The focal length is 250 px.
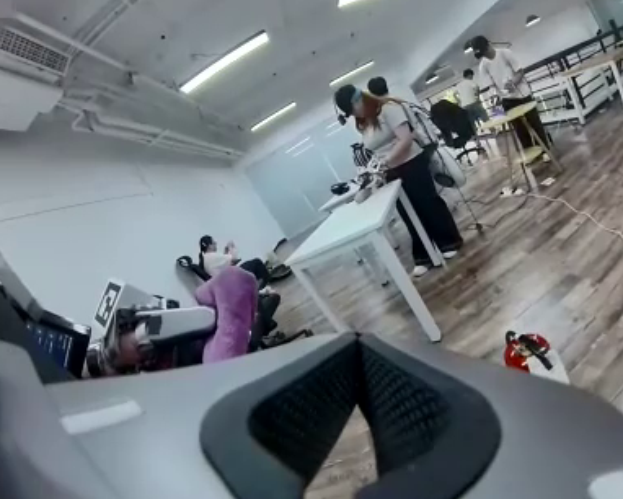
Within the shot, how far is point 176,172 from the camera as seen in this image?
403.6 centimetres

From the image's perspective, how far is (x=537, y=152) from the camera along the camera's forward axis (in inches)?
61.24

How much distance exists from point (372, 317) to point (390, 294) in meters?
0.246

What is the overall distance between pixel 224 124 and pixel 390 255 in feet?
19.199

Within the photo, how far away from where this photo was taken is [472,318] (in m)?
1.151

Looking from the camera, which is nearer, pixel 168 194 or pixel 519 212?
pixel 519 212

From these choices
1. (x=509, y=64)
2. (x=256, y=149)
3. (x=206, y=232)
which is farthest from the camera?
(x=256, y=149)

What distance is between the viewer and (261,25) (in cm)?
299.9

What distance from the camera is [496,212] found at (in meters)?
1.775

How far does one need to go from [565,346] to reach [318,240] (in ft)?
4.182

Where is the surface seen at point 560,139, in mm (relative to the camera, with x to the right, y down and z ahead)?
(3092, -1318, 1920)

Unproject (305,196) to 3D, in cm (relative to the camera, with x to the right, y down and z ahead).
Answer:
(-15.4, -125.3, 579.8)

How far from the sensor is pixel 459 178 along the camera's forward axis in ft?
5.102

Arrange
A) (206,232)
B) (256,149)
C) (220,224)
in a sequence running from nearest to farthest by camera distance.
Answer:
(206,232), (220,224), (256,149)

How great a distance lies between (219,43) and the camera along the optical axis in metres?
2.981

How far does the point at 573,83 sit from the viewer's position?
5.487 ft

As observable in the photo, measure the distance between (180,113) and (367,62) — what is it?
4.258m

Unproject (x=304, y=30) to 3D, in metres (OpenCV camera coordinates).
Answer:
(-0.322, -4.032, 3.571)

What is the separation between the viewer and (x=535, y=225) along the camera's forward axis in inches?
51.17

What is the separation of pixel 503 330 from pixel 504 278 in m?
0.393

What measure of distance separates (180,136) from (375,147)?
3.341 m

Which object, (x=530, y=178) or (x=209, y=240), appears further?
(x=209, y=240)

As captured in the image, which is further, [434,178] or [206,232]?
[206,232]
